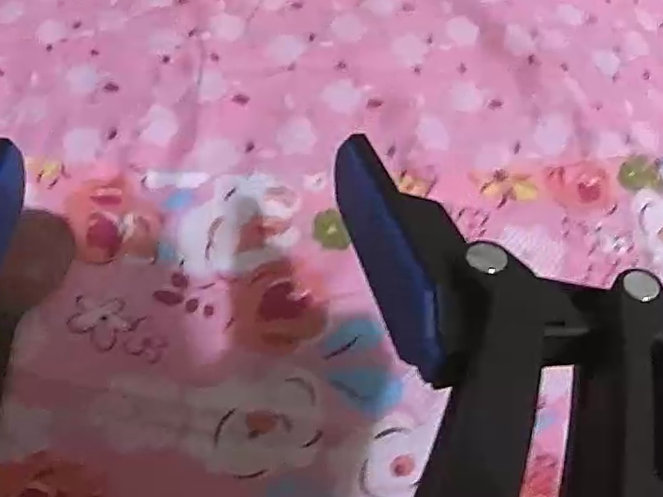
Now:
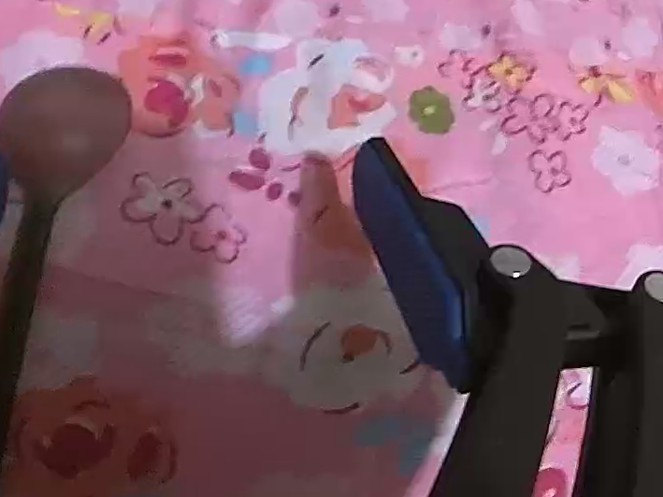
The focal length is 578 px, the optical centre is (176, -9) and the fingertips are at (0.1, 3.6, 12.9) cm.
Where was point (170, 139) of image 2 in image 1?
[107, 265]
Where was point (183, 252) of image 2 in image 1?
[118, 356]
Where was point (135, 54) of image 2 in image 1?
[78, 196]
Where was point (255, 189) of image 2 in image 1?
[176, 304]
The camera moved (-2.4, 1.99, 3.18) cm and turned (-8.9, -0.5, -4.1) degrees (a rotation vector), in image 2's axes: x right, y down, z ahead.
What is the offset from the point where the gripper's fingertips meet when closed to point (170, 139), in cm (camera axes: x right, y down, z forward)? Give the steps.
Same point in image 1: (107, 265)
Lens distortion: too large to triangulate
Depth ≈ 14.4 cm
Right of the camera = (x - centre x) * depth / focal length = (170 - 176) * 14.4 / 578 = -0.1 cm
Down from the camera = (y - centre y) * depth / focal length = (139 - (-9)) * 14.4 / 578 = 3.7 cm
From the fingertips = (right, down, depth) - fingertips = (-0.1, 3.7, 14.4) - (0.1, 3.6, 12.9) = (-0.2, 0.1, 1.5) cm
If I closed now, would that point be between the fingertips? maybe
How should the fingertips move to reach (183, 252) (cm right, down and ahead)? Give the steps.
Same point in image 1: (118, 356)
Lens distortion: too large to triangulate
Depth ≈ 12.3 cm
Right of the camera ≈ 0.2 cm
Down from the camera ≈ 6.0 cm
From the fingertips = (right, down, depth) - fingertips = (0.2, 6.0, 12.3) - (0.1, 3.6, 12.9) = (0.1, 2.4, -0.6) cm
If I closed now, would that point be between the fingertips? no
